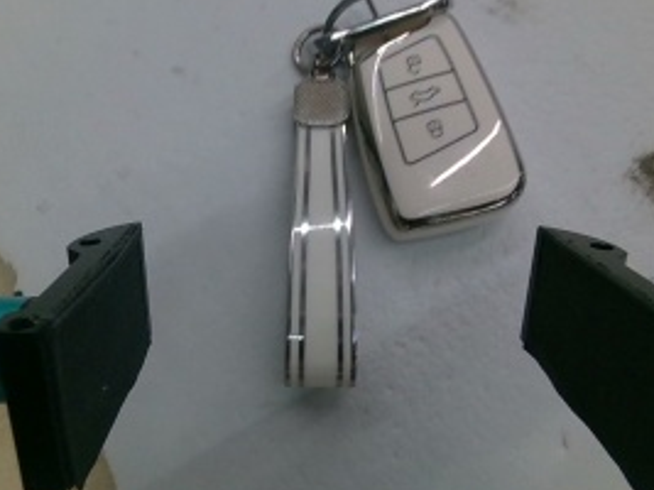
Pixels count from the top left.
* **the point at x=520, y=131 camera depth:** 17 cm
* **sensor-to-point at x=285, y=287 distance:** 15 cm
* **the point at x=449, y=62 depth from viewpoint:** 16 cm
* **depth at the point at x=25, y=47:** 17 cm
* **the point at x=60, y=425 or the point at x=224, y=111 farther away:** the point at x=224, y=111
